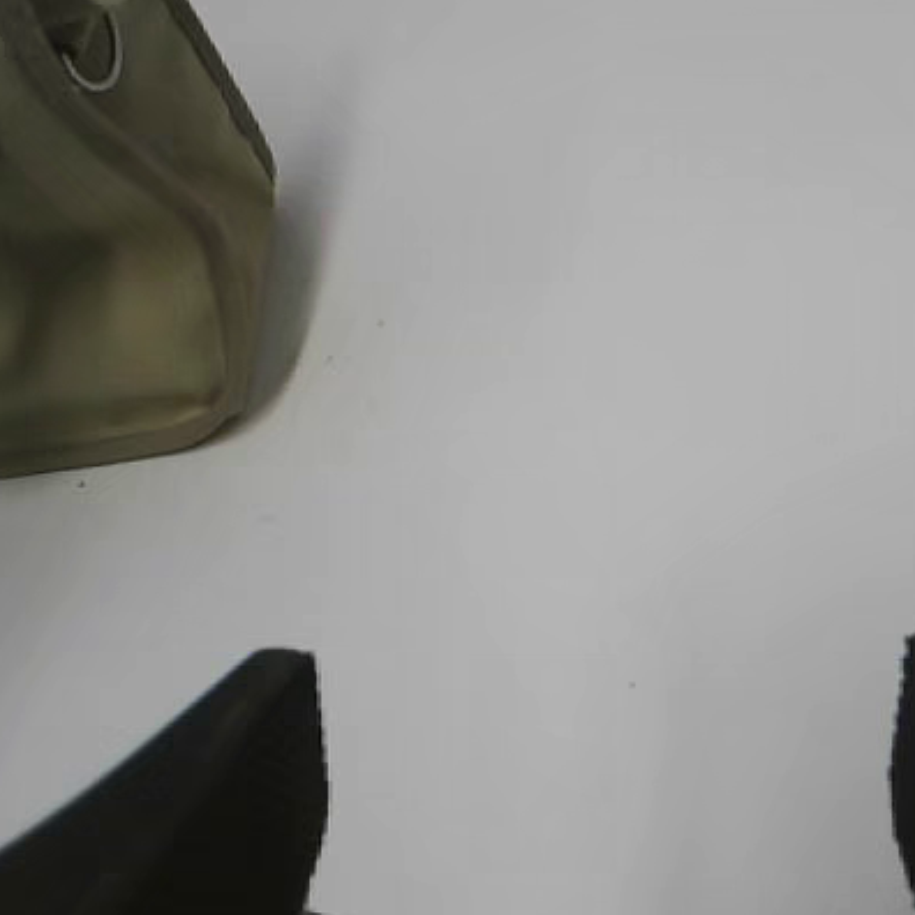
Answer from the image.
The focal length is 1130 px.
Are my fingertips within 200 mm of the yellow bag at (54, 239)? Reply YES or NO.
NO
